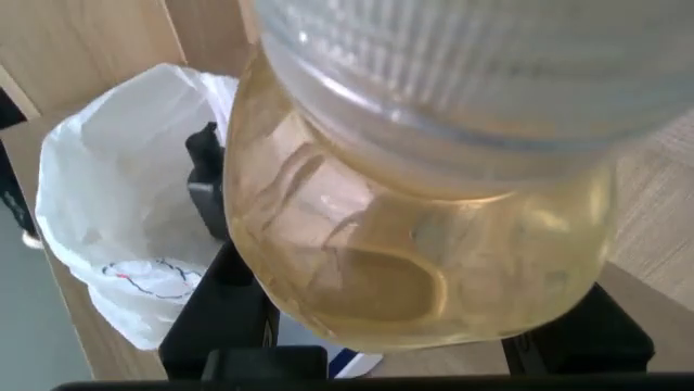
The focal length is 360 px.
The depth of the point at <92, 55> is 61.9 centimeters.
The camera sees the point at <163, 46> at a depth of 67.2 centimeters.
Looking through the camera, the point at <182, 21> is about 65.0 centimeters away.
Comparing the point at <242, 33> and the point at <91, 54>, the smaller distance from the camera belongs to the point at <91, 54>.
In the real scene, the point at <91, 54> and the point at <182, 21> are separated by 16.8 centimeters, point to point.
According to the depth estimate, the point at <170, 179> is 45.8 centimeters from the camera.
